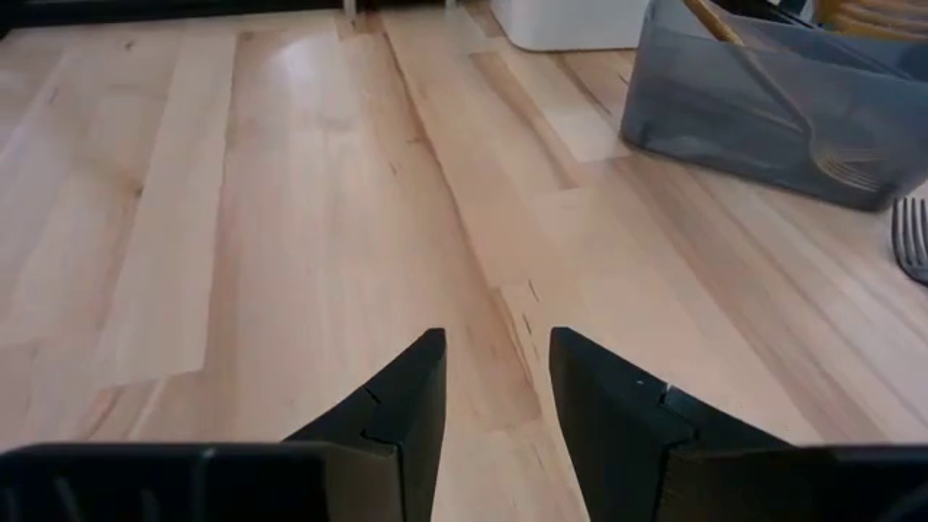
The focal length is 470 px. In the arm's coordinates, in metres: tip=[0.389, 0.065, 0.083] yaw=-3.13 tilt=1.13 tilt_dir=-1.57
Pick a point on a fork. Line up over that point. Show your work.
Fork: pixel (909, 212)
Going straight down, the gripper lands at: (484, 486)
Error right in the picture ≈ 0.271 m
Error up in the picture ≈ 0.163 m
Picture right, in the arm's axes = (cos(yaw), sin(yaw)) = (cos(-3.13), sin(-3.13)) = (-1.000, -0.012)
Picture up, in the arm's axes = (-sin(yaw), cos(yaw)) = (0.012, -1.000)
Move = error right × picture right + error up × picture up = 0.271 × (-1.000, -0.012) + 0.163 × (0.012, -1.000) = (-0.269, -0.166) m
Goal = tip + move = (0.389, 0.065) + (-0.269, -0.166) = (0.120, -0.101) m
Distance to move = √((-0.269)² + (-0.166)²) = 0.316 m
Lined up already (within 0.02 m)? 0.316 ≥ 0.02, so no
